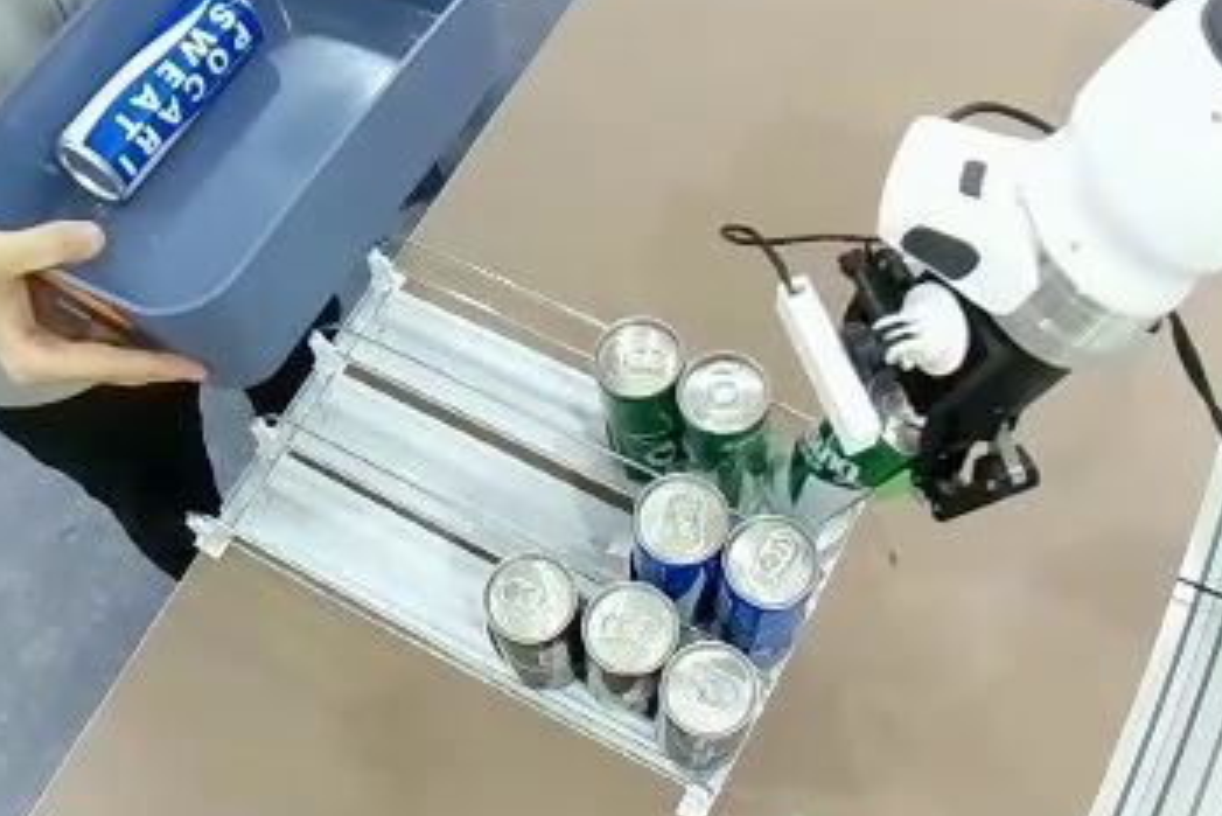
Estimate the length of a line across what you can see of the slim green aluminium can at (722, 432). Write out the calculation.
Physical size ~ 4.7 cm
Endpoints: (685, 434), (769, 430)
Apparent size = sqrt((769 - 685)**2 + (434 - 430)**2) = 84 px
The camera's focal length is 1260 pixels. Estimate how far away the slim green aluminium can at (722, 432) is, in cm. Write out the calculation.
Distance from the camera = focal length * physical size / apparent size = 1260 * 4.7 / 84 = 70.5 cm
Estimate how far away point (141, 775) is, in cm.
78.9
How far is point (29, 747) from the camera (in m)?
1.749
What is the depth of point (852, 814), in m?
0.715
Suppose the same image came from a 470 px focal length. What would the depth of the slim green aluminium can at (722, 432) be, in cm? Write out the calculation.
Distance from the camera = focal length * physical size / apparent size = 470 * 4.7 / 84 = 26.3 cm
